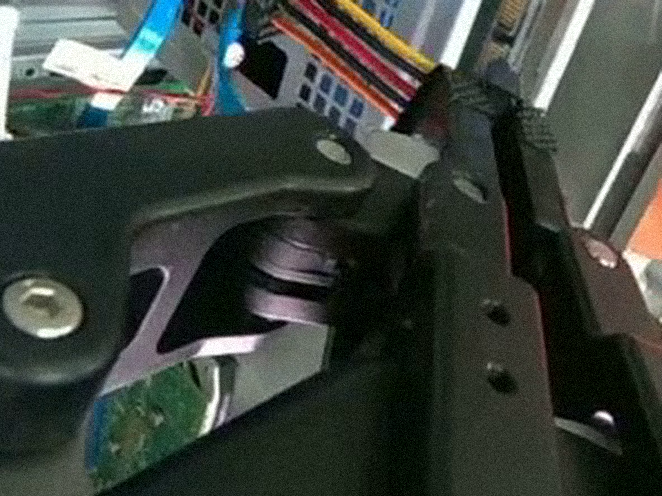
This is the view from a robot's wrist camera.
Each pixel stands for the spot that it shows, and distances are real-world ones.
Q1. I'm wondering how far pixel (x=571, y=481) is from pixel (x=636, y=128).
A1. I get 20.0 centimetres.

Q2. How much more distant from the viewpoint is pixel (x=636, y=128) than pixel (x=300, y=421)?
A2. I'd say 18.3 centimetres.

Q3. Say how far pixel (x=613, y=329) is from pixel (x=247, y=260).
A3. The distance is about 4.5 centimetres.

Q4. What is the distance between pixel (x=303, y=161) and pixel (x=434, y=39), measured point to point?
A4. Best guess: 11.6 centimetres.

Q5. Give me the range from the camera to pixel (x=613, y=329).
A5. I'd say 10.5 centimetres.

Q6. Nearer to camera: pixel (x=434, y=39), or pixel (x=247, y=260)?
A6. Pixel (x=247, y=260) is in front.

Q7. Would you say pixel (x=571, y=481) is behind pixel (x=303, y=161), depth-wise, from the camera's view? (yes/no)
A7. No

